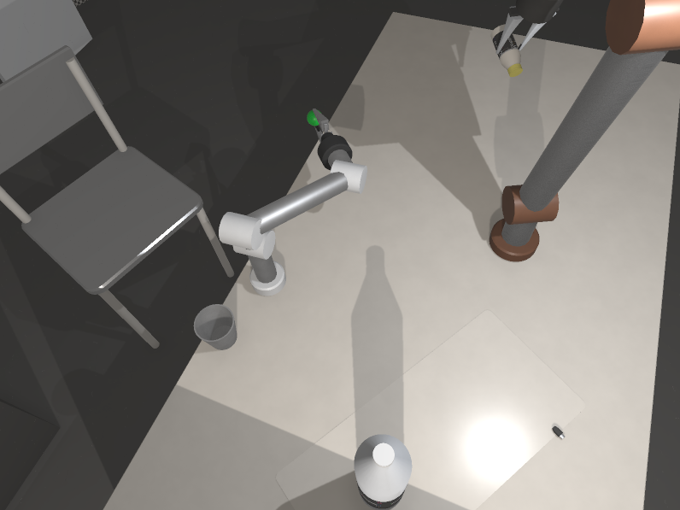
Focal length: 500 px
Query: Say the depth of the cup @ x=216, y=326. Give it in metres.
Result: 1.14 meters
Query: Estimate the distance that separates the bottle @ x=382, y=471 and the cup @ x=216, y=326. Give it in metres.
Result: 0.57 meters
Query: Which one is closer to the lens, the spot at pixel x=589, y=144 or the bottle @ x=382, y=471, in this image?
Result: the bottle @ x=382, y=471
